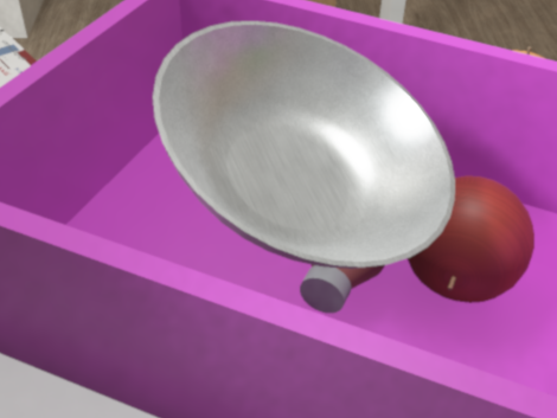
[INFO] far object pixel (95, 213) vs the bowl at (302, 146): Pixel (95, 213).
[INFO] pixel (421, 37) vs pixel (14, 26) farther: Pixel (14, 26).
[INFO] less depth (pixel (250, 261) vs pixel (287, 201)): Pixel (287, 201).
